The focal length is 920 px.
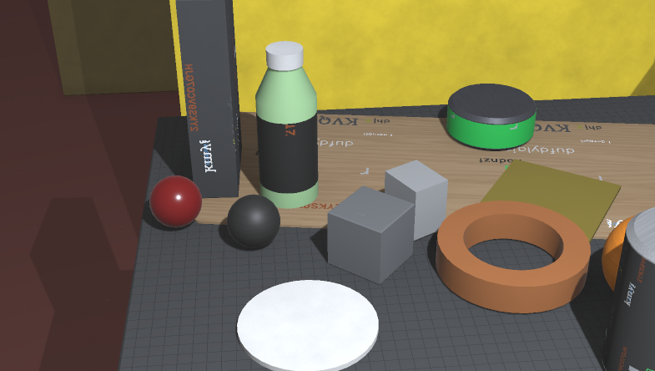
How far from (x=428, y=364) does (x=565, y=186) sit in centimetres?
26.3

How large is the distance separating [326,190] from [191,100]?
0.145m

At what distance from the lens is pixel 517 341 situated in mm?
640

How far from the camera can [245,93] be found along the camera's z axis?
1331 mm

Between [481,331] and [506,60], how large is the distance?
2.502 ft

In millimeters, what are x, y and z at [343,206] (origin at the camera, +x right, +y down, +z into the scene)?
(12, 16, 701)

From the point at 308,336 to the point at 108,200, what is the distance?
1.927 meters

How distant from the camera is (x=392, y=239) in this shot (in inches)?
27.18

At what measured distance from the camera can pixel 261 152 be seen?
30.36 inches

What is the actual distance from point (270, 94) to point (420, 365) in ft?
0.831

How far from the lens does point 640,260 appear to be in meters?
0.548

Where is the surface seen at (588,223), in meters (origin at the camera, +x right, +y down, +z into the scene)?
(0.216, 0.031, 0.756)

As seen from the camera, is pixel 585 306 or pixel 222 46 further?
pixel 222 46

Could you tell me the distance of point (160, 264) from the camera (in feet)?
2.367

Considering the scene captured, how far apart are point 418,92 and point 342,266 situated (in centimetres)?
68.4

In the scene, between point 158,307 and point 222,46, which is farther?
point 222,46

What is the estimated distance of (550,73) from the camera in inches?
53.38

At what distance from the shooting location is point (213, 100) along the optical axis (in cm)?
75.3

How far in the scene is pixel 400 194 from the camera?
73.9 centimetres

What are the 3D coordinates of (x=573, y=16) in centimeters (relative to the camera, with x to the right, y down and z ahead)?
(35.3, -24.2, 131.2)

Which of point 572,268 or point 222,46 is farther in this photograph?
point 222,46
